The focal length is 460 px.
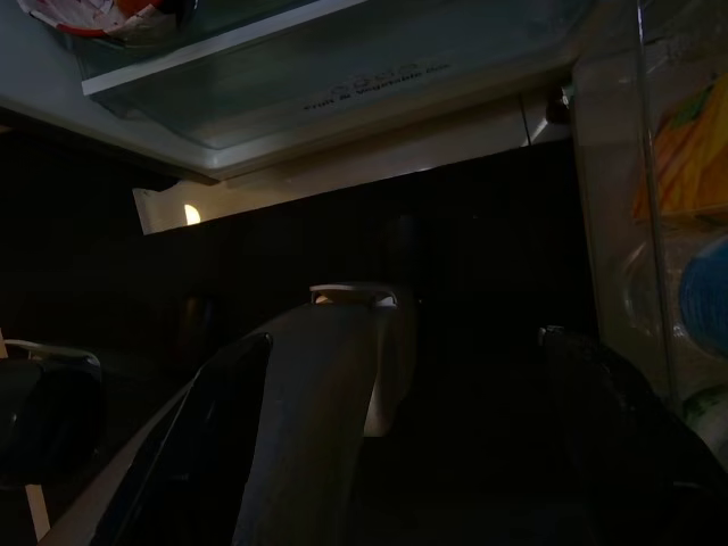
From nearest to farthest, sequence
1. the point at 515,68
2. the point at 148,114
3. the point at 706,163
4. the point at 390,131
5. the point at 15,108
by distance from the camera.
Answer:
1. the point at 706,163
2. the point at 15,108
3. the point at 148,114
4. the point at 515,68
5. the point at 390,131

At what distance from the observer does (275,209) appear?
692mm

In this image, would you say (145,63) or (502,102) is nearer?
(145,63)

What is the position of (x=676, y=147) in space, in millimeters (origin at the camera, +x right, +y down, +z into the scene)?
(167, -65, 247)

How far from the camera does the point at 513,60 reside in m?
0.528

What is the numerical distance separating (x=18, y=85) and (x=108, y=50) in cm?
6.8

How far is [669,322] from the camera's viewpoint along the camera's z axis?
9.14 inches

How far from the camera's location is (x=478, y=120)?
2.107 feet

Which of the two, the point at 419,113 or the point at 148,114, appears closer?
the point at 148,114

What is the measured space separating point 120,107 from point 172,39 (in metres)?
0.109

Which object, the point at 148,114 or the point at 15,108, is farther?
the point at 148,114

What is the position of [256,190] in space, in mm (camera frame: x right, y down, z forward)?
(-166, -116, 697)

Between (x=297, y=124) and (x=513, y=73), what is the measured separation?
0.265 m

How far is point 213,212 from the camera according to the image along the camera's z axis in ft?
2.327

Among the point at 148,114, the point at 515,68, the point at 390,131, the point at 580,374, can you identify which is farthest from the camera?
the point at 390,131

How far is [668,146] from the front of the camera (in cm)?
25.3

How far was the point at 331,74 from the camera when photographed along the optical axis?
0.448 metres

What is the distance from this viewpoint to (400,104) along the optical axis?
1.864 ft

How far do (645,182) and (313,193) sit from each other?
1.596 ft

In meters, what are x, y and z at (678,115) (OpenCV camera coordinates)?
(0.171, -0.083, 0.251)

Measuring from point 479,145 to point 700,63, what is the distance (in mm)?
400

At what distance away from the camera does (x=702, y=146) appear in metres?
0.232

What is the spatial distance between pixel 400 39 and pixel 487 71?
0.560ft
